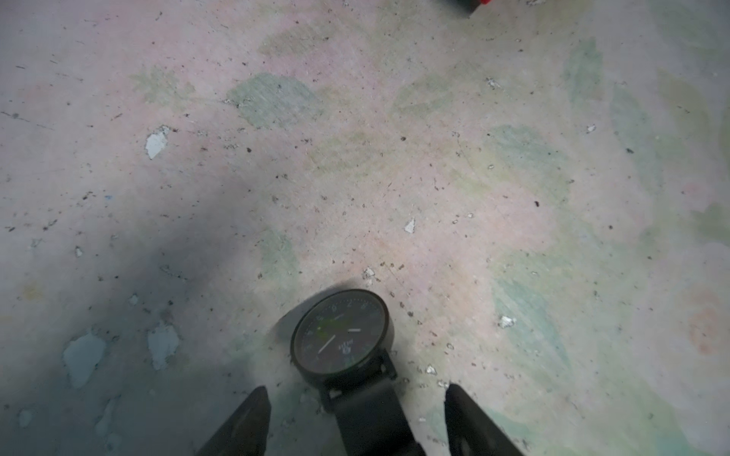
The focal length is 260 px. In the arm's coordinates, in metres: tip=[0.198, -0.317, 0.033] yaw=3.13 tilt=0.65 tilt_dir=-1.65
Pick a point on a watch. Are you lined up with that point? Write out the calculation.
Watch: at (341, 333)
Going straight down, the gripper lands at: (357, 389)
Error right in the picture ≈ -0.006 m
Error up in the picture ≈ 0.019 m
Picture right, in the arm's axes = (cos(yaw), sin(yaw)) = (cos(3.13), sin(3.13)) = (-1.000, 0.012)
Picture up, in the arm's axes = (-sin(yaw), cos(yaw)) = (-0.012, -1.000)
Move = error right × picture right + error up × picture up = -0.006 × (-1.000, 0.012) + 0.019 × (-0.012, -1.000) = (0.006, -0.019) m
Target = tip + move = (0.198, -0.317) + (0.006, -0.019) = (0.204, -0.336) m
Distance to move = √(0.006² + (-0.019)²) = 0.01992 m
Lined up (within 0.02 m)? 0.01992 < 0.02, so yes
